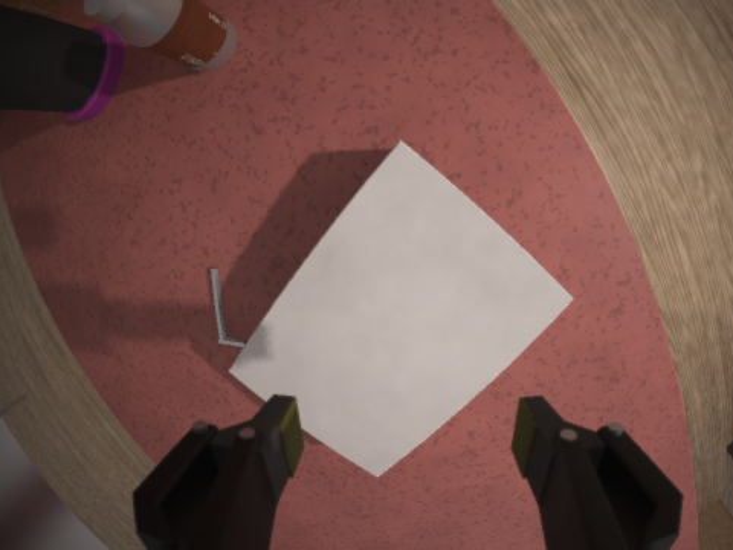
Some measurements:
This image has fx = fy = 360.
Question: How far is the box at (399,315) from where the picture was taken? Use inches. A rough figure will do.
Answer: 8 inches

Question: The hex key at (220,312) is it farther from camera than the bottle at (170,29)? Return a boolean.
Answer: true

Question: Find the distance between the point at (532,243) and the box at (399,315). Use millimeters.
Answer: 101 millimeters

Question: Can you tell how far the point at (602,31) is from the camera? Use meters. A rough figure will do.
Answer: 0.75 meters

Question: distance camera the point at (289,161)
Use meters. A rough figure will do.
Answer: 0.23 meters

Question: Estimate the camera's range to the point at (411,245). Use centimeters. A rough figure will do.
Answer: 18 centimeters

